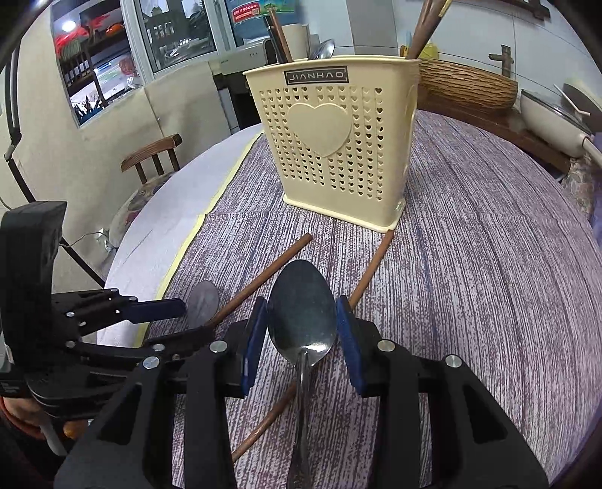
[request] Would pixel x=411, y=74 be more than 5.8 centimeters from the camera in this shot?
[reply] Yep.
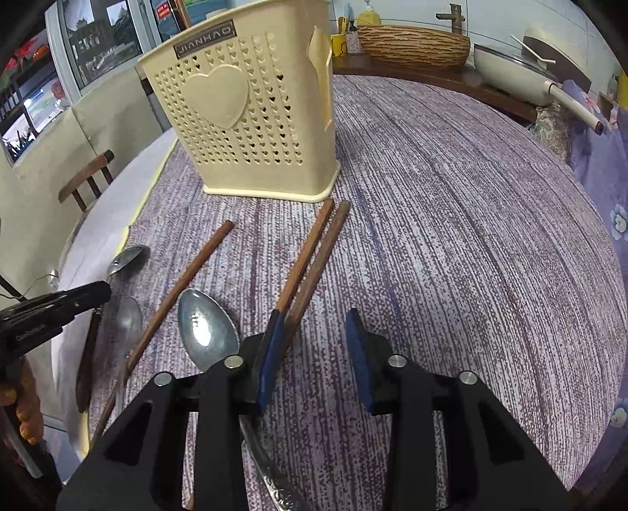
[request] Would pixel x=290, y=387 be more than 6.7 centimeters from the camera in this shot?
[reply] Yep.
